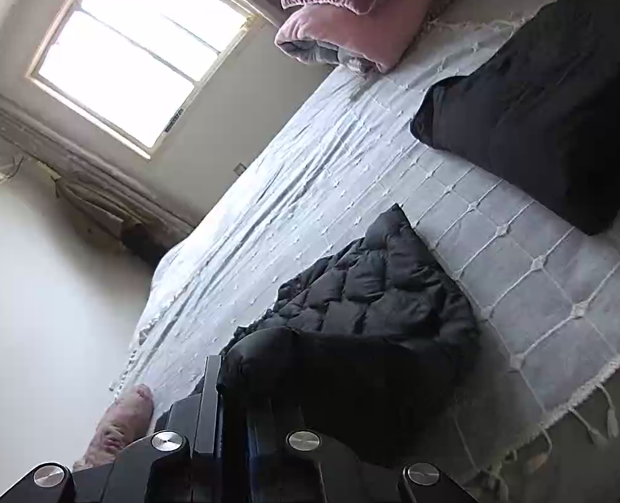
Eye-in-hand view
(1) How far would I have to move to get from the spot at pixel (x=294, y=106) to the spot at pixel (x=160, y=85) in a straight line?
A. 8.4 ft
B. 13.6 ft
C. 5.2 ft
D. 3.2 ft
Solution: D.
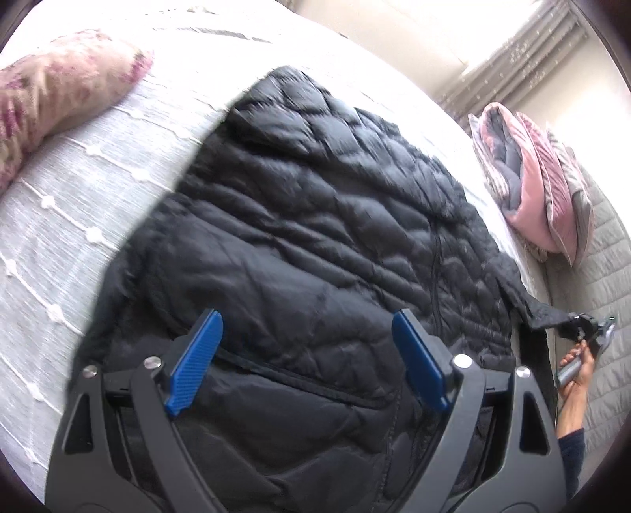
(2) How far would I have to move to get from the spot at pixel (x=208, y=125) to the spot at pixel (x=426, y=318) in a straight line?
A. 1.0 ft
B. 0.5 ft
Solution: A.
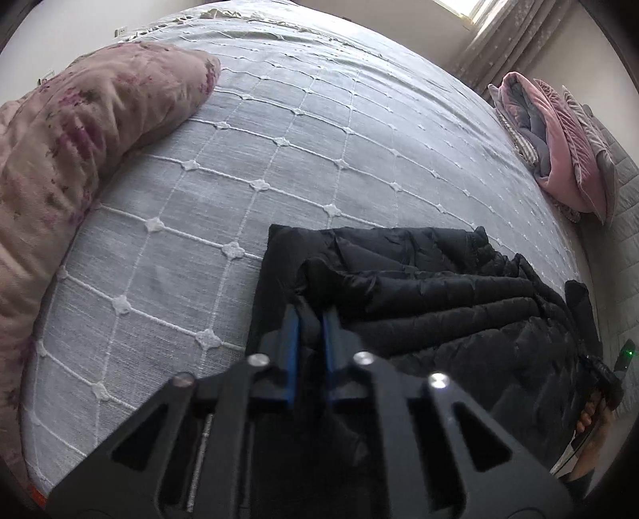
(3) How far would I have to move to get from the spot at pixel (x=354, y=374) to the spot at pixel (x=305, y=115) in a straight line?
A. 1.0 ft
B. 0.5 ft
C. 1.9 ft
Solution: A.
